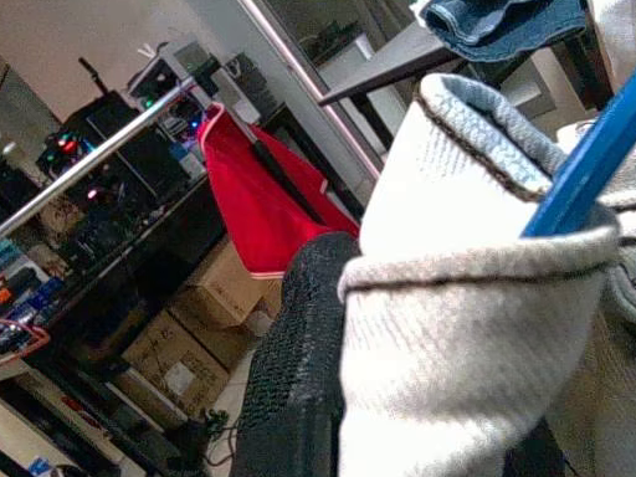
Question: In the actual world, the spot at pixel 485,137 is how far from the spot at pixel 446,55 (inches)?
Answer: Roughly 25.4 inches in a straight line.

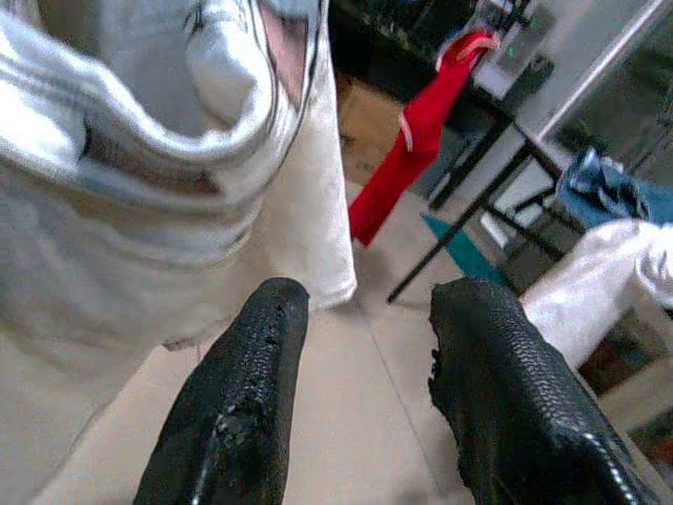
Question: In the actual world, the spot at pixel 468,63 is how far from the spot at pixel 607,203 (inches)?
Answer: Roughly 17.1 inches in a straight line.

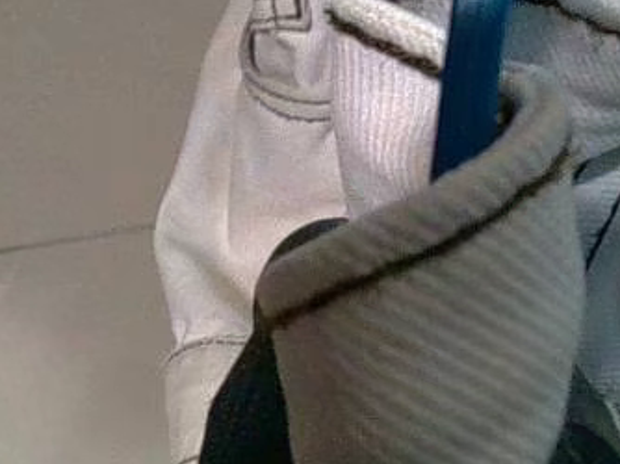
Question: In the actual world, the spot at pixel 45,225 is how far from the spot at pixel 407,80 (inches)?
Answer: Roughly 29.8 inches in a straight line.

